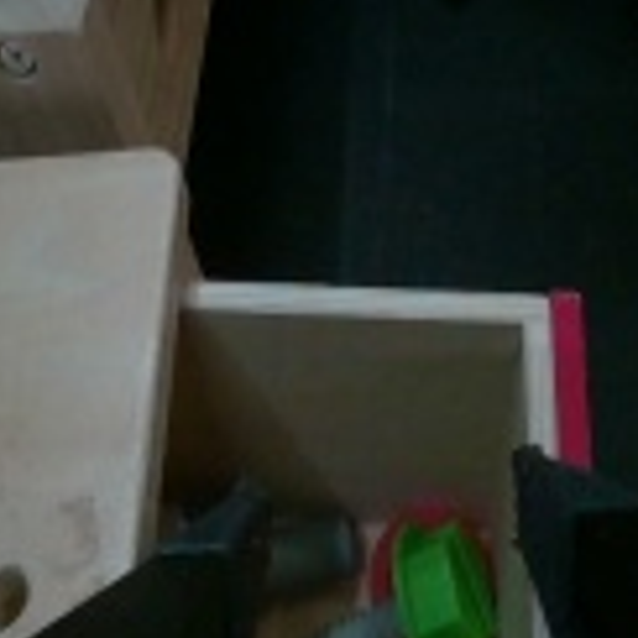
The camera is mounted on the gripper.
Depth reading at pixel [394, 264] (centimeters)? Tell me briefly. -> 28.0 centimeters from the camera.
How far back from the lens is pixel [431, 96] (centimeters)? Tell me briefly. -> Roughly 30.8 centimeters.
Pixel [394, 264] from pixel [431, 96], distance (centimeters)? Tell me briefly. -> ~5.8 centimeters
Does pixel [389, 180] or pixel [630, 363] sit farther from the camera? Tell me briefly. -> Pixel [389, 180], by depth.
what is distance of pixel [405, 117] to the camera
(in centimeters) Tell me briefly. -> Estimated at 30.5 centimeters.
Please report the distance between the lens and pixel [509, 269]. (in centimeters) Tell me briefly. -> Depth: 27.3 centimeters.
How far from pixel [441, 196] is pixel [509, 269] (centimeters)? Tell me briefly. -> I get 3.3 centimeters.
